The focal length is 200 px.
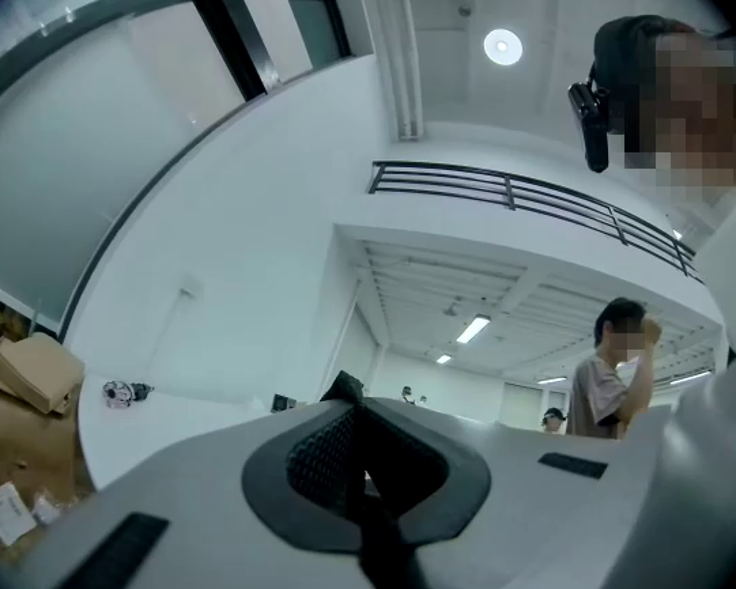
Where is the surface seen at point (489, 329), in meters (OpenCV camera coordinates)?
(2.261, 0.641, 3.531)

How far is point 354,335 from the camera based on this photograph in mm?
3820

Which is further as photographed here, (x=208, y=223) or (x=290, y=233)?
(x=290, y=233)

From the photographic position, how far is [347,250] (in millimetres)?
2404

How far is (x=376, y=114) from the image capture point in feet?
7.695

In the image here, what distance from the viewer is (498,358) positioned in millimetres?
4707

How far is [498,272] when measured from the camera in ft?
7.170

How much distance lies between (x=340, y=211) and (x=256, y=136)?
1.165m

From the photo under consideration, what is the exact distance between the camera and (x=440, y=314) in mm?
3677

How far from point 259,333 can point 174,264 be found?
28.80 inches

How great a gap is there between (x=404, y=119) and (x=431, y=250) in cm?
251.9

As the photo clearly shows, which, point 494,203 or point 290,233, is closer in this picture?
point 290,233

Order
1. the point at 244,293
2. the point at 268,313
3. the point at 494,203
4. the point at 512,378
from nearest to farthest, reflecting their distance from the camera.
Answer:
1. the point at 244,293
2. the point at 268,313
3. the point at 494,203
4. the point at 512,378

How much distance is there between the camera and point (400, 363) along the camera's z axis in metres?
5.902

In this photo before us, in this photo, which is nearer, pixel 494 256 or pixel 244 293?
pixel 244 293

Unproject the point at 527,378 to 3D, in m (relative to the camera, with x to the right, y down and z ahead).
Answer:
(5.078, 2.606, 5.372)

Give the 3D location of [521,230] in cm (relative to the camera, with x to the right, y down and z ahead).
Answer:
(136.4, -57.5, 157.5)

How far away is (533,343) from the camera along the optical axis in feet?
11.069

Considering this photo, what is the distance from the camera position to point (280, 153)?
44.11 inches

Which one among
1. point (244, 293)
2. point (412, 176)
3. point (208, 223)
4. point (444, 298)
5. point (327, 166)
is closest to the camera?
point (208, 223)

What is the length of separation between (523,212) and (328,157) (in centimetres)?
186.5

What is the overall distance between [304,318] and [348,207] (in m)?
1.209

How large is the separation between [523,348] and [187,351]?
518.4 cm
